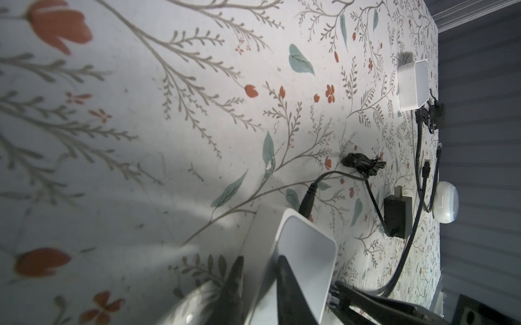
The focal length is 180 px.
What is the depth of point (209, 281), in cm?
9.6
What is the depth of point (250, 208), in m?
0.113
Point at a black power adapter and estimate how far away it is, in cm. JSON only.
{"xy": [399, 219], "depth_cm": 24.7}
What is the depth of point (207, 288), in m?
0.096
